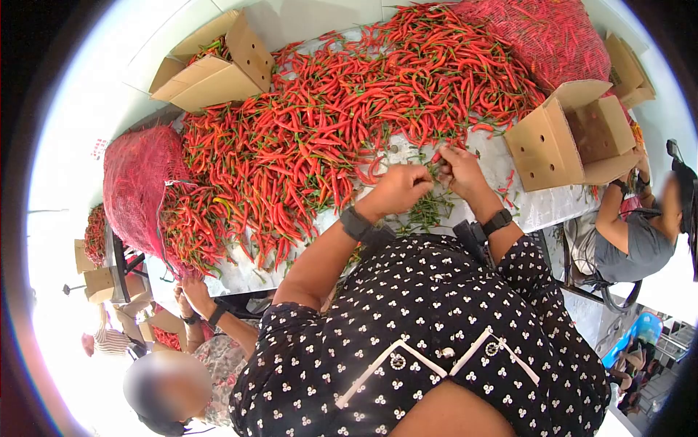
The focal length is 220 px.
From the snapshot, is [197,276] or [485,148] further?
[197,276]

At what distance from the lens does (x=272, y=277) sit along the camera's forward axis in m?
0.500

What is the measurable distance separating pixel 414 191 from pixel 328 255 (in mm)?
169

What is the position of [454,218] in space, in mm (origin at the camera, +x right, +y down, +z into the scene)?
(184, -28, 457)

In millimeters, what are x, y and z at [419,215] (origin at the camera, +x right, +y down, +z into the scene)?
(107, -33, 461)

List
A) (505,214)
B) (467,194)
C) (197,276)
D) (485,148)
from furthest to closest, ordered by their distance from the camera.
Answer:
(197,276) → (485,148) → (467,194) → (505,214)

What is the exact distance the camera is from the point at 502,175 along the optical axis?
45.0 centimetres

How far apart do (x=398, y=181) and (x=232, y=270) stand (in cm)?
48.4

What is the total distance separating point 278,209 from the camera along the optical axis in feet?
1.488

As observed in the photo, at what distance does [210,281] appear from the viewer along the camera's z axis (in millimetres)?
522

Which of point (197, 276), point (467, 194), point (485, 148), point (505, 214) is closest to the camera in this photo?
point (505, 214)

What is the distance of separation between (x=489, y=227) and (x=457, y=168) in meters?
0.114

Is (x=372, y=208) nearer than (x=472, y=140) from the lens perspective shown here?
Yes

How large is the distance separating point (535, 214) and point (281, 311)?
1.896 ft

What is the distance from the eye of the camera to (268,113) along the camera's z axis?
0.442m

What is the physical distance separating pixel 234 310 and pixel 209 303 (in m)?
0.091

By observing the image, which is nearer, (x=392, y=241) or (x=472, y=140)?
(x=392, y=241)

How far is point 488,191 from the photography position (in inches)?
12.90

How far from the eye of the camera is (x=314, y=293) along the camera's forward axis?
1.117ft

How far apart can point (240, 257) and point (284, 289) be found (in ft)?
0.927

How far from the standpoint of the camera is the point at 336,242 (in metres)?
0.342

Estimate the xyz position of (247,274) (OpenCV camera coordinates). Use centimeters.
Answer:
(-31.3, 11.1, 50.9)

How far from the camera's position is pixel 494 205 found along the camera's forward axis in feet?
1.069
